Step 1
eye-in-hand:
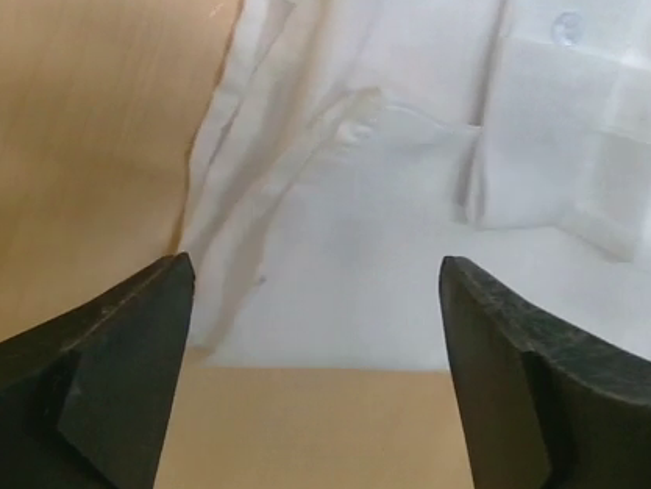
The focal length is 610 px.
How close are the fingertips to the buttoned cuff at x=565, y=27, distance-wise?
15.5 cm.
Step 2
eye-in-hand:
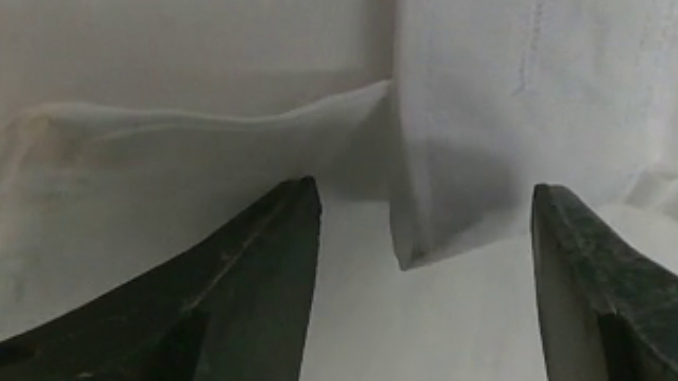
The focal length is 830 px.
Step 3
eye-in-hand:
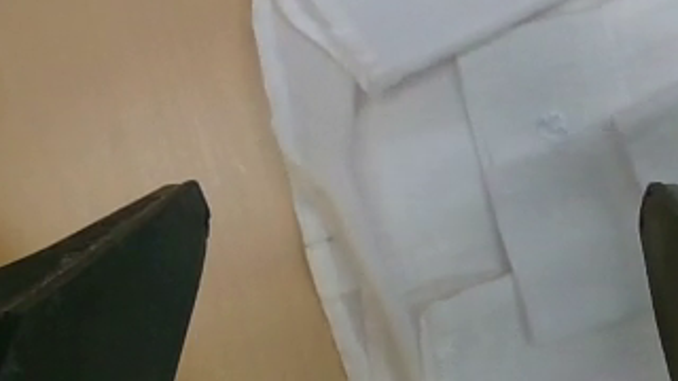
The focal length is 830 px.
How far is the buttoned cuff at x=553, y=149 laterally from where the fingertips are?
4.1 cm right.
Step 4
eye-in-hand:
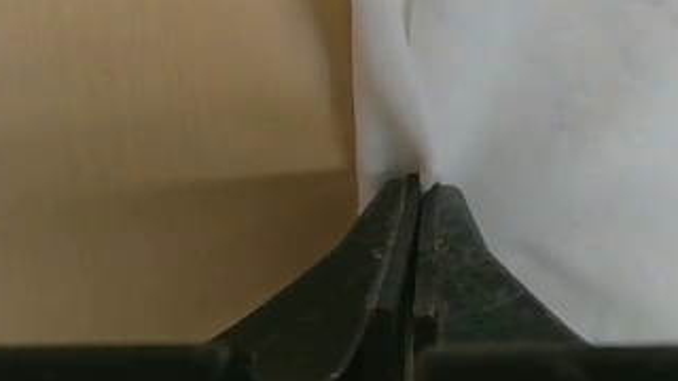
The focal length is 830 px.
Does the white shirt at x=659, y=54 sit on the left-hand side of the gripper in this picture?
No.
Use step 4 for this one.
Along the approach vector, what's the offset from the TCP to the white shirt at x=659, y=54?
2.0 cm.
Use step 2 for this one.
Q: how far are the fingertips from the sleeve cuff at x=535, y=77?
3.0 cm.
